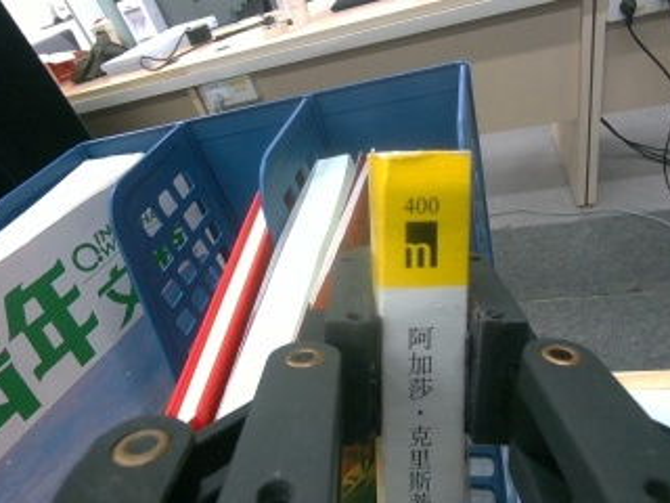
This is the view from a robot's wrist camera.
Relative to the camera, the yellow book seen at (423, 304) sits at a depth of 78 millimeters.
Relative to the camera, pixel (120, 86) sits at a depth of 1575 millimeters.
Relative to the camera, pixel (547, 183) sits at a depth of 1682 millimeters.
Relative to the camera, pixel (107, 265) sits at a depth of 267 millimeters.
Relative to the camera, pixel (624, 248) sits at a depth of 1322 millimeters.
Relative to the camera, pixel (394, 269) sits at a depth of 77 millimeters.
